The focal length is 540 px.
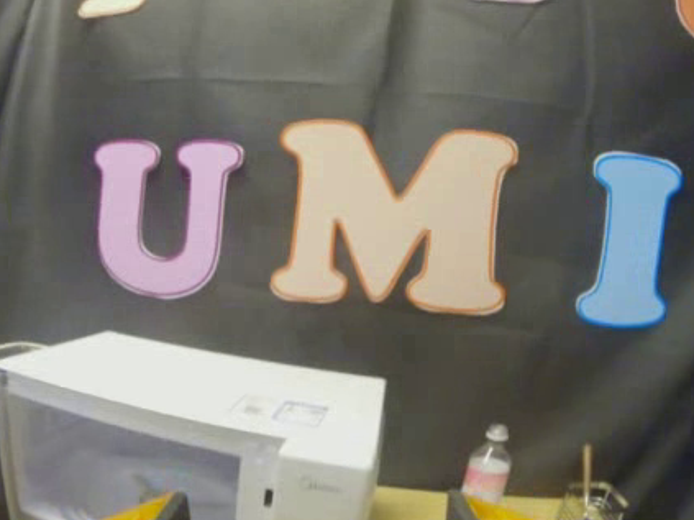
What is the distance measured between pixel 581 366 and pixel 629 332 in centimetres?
9.8

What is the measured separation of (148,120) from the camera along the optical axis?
833 millimetres

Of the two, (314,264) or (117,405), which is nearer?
(117,405)

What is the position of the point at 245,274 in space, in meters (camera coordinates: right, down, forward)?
(-0.158, 0.026, 0.805)

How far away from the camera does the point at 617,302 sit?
72.8cm

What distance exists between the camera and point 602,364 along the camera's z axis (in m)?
0.733

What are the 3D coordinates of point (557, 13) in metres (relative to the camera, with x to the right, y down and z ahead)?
(0.352, -0.467, 0.738)

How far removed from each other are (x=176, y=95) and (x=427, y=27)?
0.440 meters

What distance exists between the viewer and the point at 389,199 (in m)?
0.774

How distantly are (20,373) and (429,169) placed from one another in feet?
2.044

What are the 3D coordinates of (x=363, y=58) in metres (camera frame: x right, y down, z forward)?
(0.029, -0.367, 0.786)

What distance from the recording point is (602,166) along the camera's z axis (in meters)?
0.729

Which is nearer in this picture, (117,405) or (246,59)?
(117,405)

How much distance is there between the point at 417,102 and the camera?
2.532 feet

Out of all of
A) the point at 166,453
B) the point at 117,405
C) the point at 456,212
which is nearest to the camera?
the point at 117,405

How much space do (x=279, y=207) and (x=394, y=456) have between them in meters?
0.479

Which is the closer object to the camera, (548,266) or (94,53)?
(548,266)

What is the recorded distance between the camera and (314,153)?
79.0 cm

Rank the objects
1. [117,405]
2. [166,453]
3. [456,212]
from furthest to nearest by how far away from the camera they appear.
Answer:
[456,212]
[166,453]
[117,405]

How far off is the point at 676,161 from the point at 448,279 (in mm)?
438

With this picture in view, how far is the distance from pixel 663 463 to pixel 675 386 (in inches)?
6.40

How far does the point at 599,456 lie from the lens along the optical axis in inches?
28.76

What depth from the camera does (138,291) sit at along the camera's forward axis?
0.830 meters
